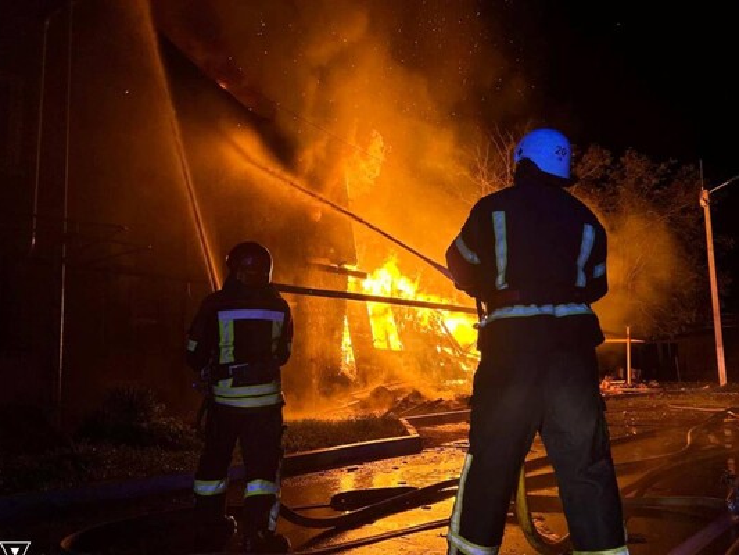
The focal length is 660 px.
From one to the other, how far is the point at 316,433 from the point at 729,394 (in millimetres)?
14816

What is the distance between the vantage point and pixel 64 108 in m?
9.37

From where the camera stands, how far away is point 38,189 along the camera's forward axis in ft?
32.4

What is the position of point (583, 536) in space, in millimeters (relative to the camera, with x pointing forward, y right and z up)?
(2540, 828, -1003)

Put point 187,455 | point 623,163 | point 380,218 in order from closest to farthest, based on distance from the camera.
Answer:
1. point 187,455
2. point 380,218
3. point 623,163

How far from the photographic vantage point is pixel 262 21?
49.7 ft

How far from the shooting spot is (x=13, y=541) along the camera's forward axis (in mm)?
4403

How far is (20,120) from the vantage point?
33.1 feet

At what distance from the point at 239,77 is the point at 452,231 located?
12729mm

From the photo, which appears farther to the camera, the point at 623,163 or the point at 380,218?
the point at 623,163

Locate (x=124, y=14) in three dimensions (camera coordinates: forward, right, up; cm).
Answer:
(1155, -425, 455)

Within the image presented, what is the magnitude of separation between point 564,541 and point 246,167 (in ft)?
38.3

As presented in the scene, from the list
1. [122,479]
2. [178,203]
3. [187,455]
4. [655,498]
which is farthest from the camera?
[178,203]

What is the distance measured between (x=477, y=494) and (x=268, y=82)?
1399 centimetres

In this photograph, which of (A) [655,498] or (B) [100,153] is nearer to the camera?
(A) [655,498]

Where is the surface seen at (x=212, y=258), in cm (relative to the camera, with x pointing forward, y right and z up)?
(1273, -300, 36)

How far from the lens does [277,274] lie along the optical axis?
47.7 feet

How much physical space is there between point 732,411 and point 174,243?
36.7 ft

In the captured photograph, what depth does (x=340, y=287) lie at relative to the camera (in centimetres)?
1640

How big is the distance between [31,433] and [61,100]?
5481 millimetres

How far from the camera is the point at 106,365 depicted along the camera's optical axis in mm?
10512

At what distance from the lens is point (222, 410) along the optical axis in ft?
13.2
